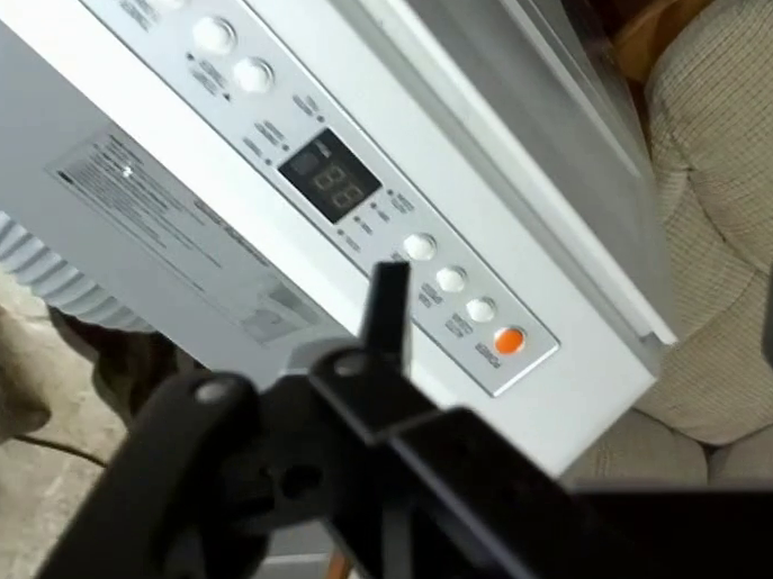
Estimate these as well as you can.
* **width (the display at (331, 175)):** 0.04 m
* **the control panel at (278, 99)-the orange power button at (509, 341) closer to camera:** the control panel
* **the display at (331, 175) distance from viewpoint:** 0.36 m
